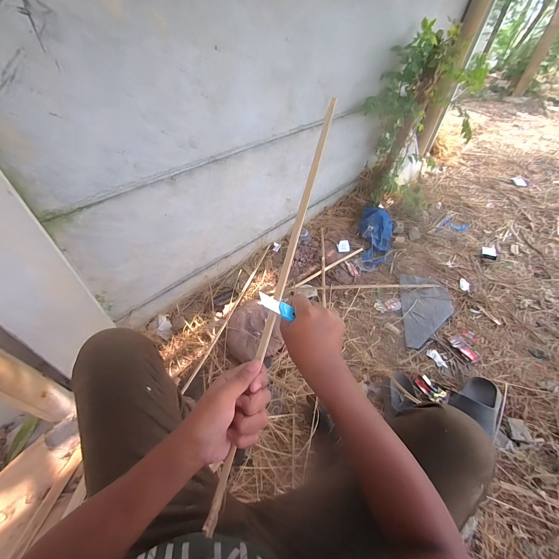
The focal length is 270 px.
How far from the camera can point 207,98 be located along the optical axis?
730mm

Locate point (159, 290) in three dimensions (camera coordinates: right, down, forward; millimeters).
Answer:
(-447, 40, 992)

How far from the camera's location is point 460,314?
1.078 metres

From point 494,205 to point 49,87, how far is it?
6.713 ft

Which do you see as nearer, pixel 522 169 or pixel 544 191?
pixel 544 191

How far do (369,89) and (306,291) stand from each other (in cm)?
99.0

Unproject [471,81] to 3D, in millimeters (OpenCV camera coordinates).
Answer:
(873, -900, 1206)

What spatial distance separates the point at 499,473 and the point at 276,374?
645 mm

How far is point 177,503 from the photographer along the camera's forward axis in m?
0.387

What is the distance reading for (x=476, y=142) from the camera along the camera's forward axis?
7.161ft

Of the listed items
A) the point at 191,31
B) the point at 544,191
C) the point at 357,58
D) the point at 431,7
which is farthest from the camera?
the point at 544,191

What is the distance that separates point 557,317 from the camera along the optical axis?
3.422 feet

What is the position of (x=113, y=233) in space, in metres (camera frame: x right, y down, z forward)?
(-0.477, -0.133, 0.763)

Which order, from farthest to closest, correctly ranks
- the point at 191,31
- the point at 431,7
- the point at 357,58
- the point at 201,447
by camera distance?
the point at 431,7, the point at 357,58, the point at 191,31, the point at 201,447

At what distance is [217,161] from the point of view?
864 mm

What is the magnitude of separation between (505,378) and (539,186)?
1512 mm

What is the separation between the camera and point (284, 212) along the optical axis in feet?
4.234

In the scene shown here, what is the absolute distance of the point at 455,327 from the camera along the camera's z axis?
1.039 m

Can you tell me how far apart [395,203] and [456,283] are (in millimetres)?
673

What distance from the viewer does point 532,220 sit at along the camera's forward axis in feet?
4.908

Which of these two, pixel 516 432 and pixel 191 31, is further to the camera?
pixel 516 432

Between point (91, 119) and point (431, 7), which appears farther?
point (431, 7)

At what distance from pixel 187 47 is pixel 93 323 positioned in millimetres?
759
